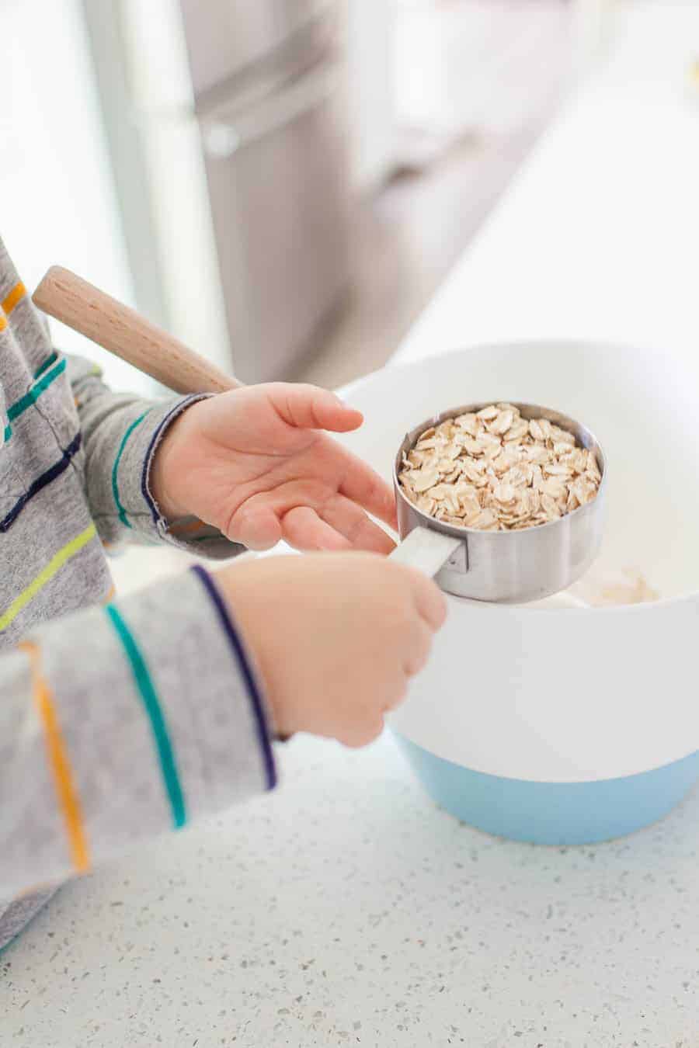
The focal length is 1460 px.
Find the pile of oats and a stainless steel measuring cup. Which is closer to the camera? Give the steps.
Pile of oats: pixel (499, 470), depth ~ 59.3 cm
Stainless steel measuring cup: pixel (502, 550), depth ~ 52.9 cm
Depths: 52.9 < 59.3
Closer to the camera: stainless steel measuring cup
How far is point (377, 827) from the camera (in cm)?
59.5
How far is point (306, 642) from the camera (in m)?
0.463
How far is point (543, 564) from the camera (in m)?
0.546
